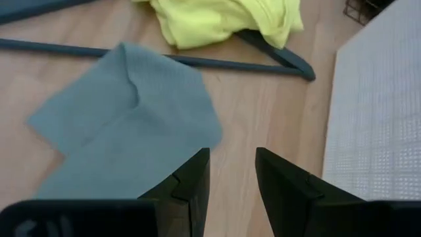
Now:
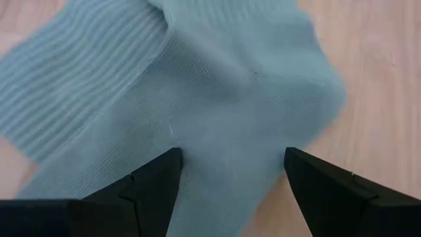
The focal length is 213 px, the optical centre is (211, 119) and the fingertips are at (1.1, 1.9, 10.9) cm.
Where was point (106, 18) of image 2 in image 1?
[106, 85]
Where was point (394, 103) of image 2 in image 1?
[247, 144]
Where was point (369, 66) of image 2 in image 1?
[238, 124]
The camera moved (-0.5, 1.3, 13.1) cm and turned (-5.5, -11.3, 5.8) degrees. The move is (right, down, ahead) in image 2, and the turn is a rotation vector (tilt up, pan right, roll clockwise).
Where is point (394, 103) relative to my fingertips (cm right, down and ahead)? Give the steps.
Match in image 1: (247, 144)
Lens distortion: small
With the camera's turn undone = (247, 144) rotated by (5.5, 11.3, -5.8) degrees = (293, 118)
Disparity in x = 293 − 394 = -101 px
Pixels from centre = 293 − 211 = 82 px
Depth = (focal length × move right − pixels from centre × move ahead) / disparity = (213 × (-0.5) − 82 × 13.1) / (-101) = (-106.5 − 1074.2) / (-101) = -1180.7 / (-101) = 11.7 cm
Right of the camera = (x − centre x) × depth / focal length = (394 − 211) × 11.7 / 213 = 10.1 cm
Down from the camera = (y − centre y) × depth / focal length = (103 − 119) × 11.7 / 213 = -0.9 cm
From the fingertips = (right, down, depth) − fingertips = (10.1, -0.9, 11.7) − (1.1, 1.9, 10.9) = (9.0, -2.8, 0.8) cm
If I closed now, would that point be between the fingertips? no
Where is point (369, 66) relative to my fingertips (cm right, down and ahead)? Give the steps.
Match in image 1: (238, 124)
Lens distortion: small
With the camera's turn undone = (238, 124) rotated by (5.5, 11.3, -5.8) degrees = (282, 98)
Disparity in x = 282 − 369 = -87 px
Pixels from centre = 282 − 211 = 71 px
Depth = (focal length × move right − pixels from centre × move ahead) / disparity = (213 × (-0.5) − 71 × 13.1) / (-87) = (-106.5 − 930.1) / (-87) = -1036.6 / (-87) = 11.9 cm
Right of the camera = (x − centre x) × depth / focal length = (369 − 211) × 11.9 / 213 = 8.8 cm
Down from the camera = (y − centre y) × depth / focal length = (66 − 119) × 11.9 / 213 = -3.0 cm
From the fingertips = (right, down, depth) − fingertips = (8.8, -3.0, 11.9) − (1.1, 1.9, 10.9) = (7.7, -4.9, 1.0) cm
If I closed now, would that point be between the fingertips? no
